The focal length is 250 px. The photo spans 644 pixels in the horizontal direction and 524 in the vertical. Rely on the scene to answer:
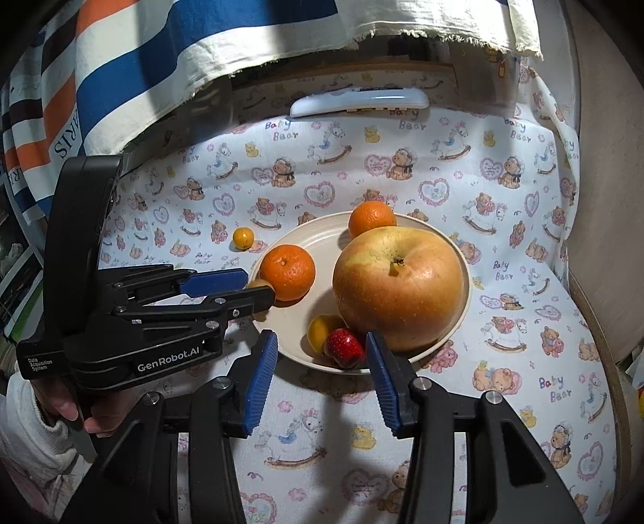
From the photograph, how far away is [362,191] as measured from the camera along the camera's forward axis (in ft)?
0.869

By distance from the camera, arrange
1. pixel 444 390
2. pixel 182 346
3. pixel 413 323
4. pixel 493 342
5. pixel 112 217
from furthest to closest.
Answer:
pixel 112 217 > pixel 493 342 > pixel 413 323 > pixel 182 346 > pixel 444 390

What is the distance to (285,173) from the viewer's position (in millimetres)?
263

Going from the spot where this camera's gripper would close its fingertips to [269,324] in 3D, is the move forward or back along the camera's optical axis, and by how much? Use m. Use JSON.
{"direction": "forward", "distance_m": 0.065}

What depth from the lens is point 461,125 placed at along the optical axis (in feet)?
0.625

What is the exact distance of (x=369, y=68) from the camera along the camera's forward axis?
266 millimetres

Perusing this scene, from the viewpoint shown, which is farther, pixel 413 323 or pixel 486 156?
pixel 486 156

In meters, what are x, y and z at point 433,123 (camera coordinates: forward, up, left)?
(0.197, 0.148, -0.112)

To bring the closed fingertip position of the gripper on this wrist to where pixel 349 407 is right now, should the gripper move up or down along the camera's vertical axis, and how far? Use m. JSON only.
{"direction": "down", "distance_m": 0.054}

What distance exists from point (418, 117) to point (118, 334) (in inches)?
11.34

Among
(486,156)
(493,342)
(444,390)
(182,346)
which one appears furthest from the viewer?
(486,156)

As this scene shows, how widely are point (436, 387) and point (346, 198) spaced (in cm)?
23.8

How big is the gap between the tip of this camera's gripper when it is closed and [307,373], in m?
0.058

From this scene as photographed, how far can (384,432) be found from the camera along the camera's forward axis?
0.421ft

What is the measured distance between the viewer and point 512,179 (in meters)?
0.199

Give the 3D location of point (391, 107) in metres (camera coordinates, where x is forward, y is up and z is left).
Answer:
(0.189, 0.154, -0.065)

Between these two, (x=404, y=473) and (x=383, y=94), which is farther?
(x=383, y=94)

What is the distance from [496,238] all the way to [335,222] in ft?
0.621

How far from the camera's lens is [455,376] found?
0.146 metres

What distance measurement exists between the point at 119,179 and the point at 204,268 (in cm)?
24.7

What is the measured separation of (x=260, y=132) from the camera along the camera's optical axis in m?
0.234

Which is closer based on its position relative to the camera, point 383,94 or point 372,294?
point 372,294

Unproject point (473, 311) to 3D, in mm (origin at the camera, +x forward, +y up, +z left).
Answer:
(203, -38, -145)

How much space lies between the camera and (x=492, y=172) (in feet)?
0.678

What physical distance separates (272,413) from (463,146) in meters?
0.301

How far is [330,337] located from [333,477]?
91 mm

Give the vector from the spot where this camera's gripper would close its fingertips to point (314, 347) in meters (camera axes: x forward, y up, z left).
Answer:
(0.035, -0.015, 0.006)
